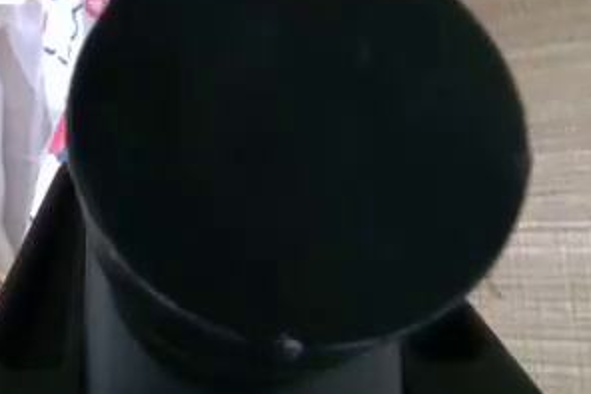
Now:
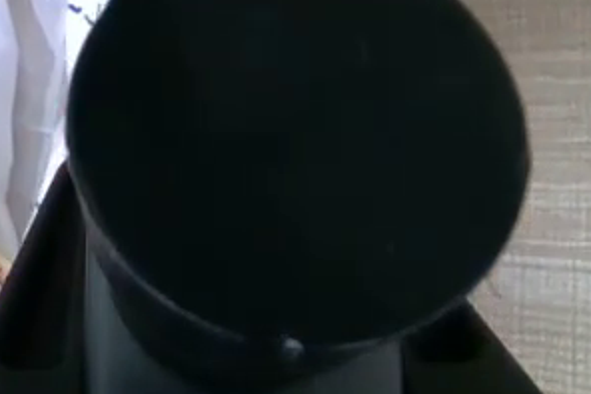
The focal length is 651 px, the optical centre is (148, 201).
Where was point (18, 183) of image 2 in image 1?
[11, 206]
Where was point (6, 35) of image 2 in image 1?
out of view
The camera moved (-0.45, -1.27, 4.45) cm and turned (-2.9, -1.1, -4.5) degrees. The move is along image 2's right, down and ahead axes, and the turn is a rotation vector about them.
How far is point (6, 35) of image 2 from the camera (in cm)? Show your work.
Match in image 1: out of view, so can't triangulate
Estimated depth: about 37.3 cm
